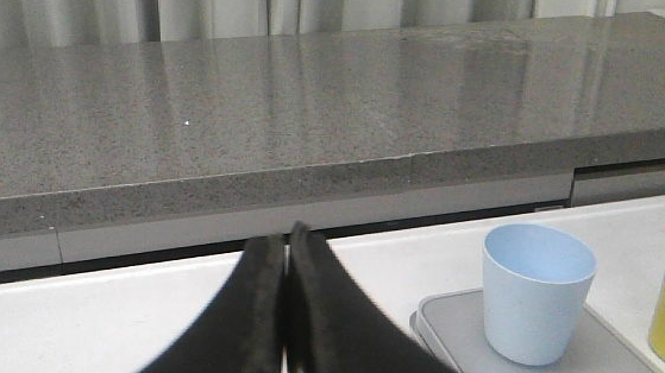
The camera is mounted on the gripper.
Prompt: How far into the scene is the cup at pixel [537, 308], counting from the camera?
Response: 0.407 meters

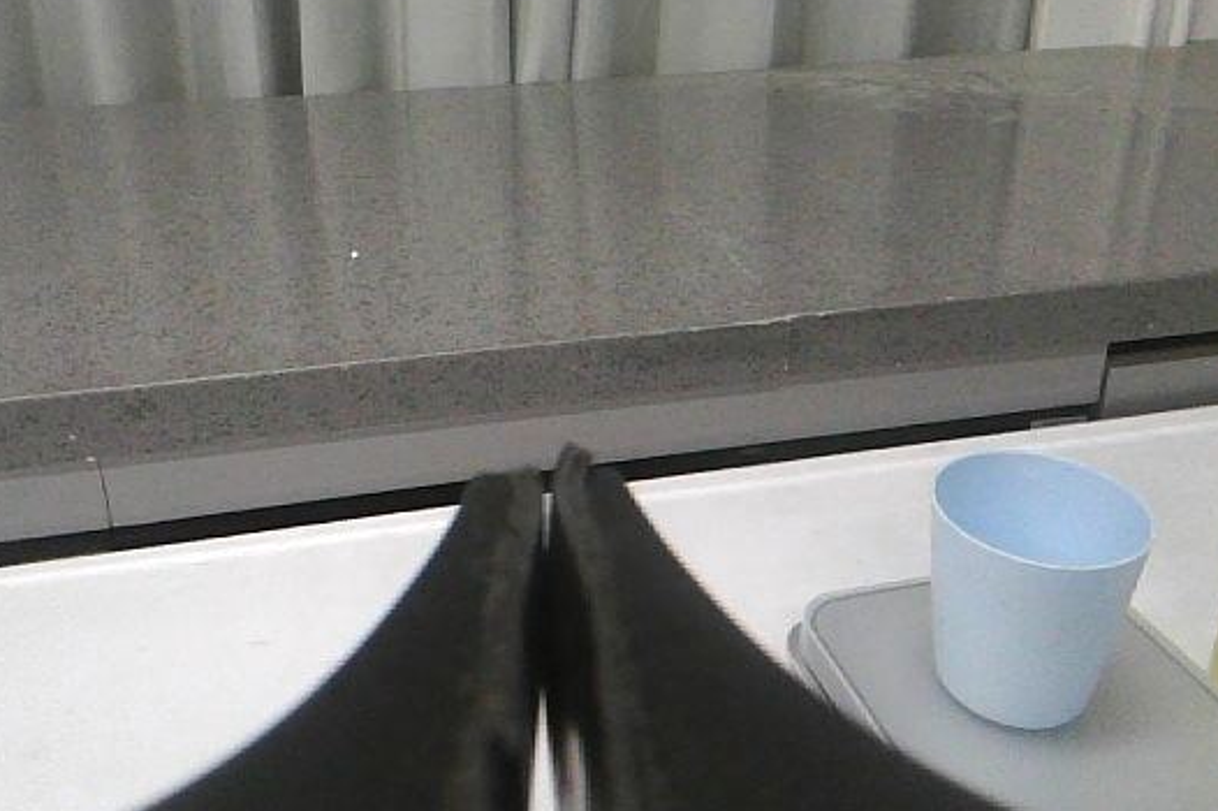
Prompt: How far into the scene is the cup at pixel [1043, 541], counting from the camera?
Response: 0.447 meters

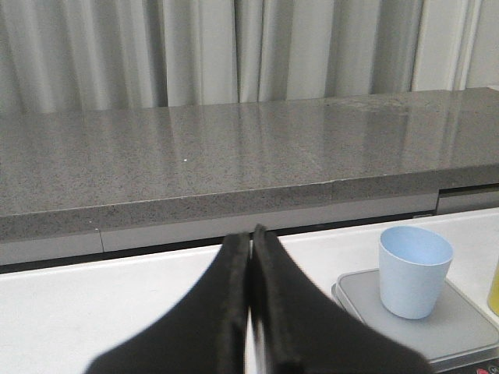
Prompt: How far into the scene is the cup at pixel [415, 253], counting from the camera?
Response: 0.448 meters

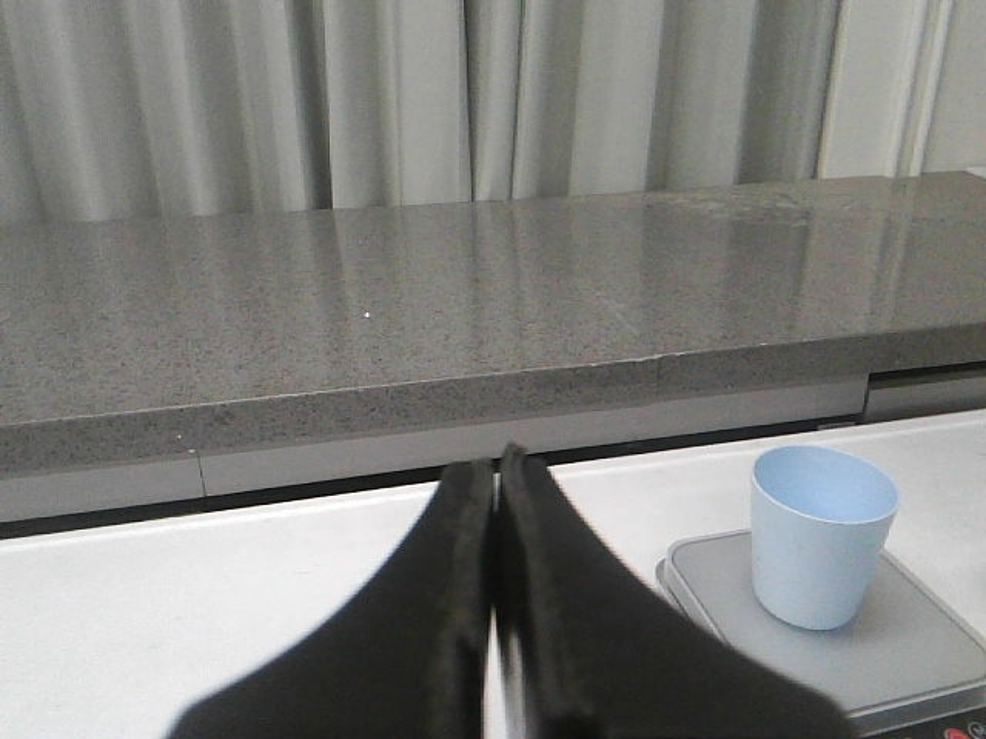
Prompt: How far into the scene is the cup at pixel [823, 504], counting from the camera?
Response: 0.449 meters

